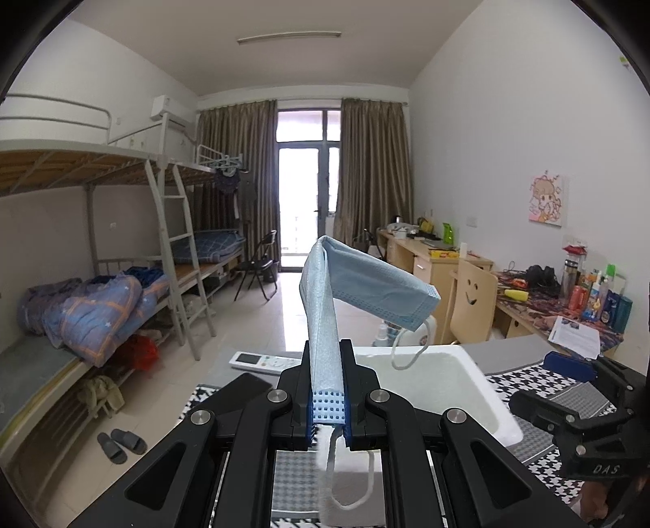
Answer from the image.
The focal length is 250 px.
The camera's distance to the spot at (413, 293) comes out to 0.5 ft.
Between the spot at (495, 404) and the spot at (441, 318), the greater distance from the camera belongs to the spot at (441, 318).
The camera sees the spot at (422, 154) at a depth of 9.5 ft.
The distance from the camera to the spot at (280, 226) is 12.0 ft.
